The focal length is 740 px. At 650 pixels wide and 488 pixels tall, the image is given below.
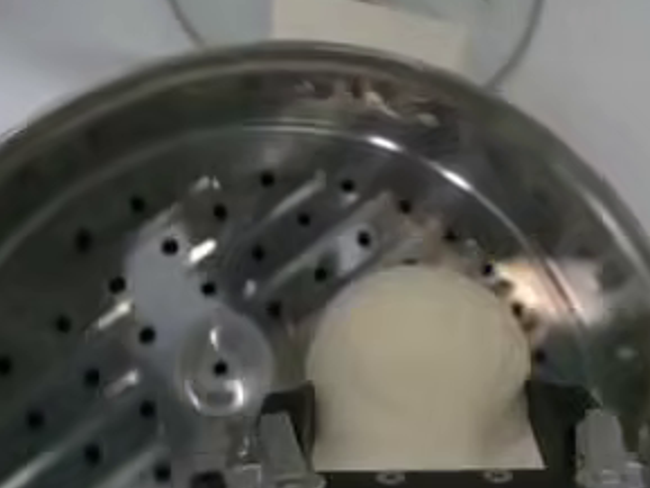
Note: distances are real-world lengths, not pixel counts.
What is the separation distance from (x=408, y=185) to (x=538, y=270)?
0.226 feet

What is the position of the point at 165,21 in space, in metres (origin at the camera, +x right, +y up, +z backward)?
(-0.102, 0.143, -0.484)

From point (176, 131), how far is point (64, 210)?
0.176ft

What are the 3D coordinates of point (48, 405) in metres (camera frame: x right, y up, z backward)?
(-0.103, -0.061, -0.290)

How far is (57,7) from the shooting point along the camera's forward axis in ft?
1.551

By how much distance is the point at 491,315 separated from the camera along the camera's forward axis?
0.228 metres

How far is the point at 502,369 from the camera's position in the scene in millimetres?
223

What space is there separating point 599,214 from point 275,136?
14.1 centimetres

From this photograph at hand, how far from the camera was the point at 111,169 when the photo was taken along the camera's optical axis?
307 mm

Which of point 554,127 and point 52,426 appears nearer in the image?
point 52,426

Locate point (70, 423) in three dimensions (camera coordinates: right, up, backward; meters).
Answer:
(-0.095, -0.068, -0.290)

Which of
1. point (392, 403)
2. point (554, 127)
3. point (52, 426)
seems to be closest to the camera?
point (392, 403)

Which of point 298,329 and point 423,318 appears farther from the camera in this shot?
point 298,329

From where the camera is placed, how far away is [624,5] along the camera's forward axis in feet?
1.812

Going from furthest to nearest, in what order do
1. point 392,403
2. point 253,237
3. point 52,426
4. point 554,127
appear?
point 554,127, point 253,237, point 52,426, point 392,403

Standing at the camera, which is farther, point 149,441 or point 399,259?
point 399,259

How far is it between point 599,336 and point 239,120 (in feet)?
0.579

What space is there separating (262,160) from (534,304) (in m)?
0.135

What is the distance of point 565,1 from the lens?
1.780 ft

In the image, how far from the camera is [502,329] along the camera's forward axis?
22.7 centimetres

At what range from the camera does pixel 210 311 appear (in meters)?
0.309

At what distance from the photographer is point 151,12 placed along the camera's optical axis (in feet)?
1.588

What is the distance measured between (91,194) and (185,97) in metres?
0.060
